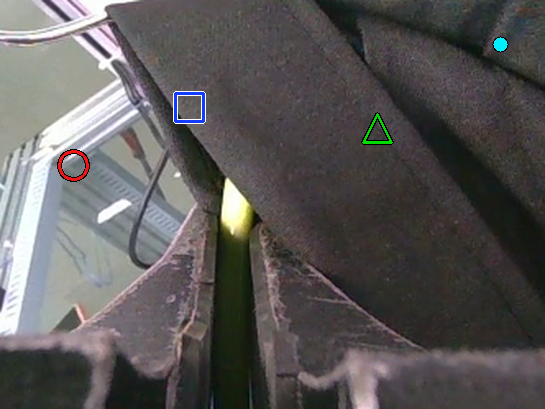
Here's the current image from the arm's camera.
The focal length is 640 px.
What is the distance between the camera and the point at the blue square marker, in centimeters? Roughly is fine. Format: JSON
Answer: {"value_cm": 12}
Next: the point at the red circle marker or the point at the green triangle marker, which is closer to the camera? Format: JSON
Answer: {"value": "point at the green triangle marker"}
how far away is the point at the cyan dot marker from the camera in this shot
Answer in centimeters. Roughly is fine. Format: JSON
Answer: {"value_cm": 14}
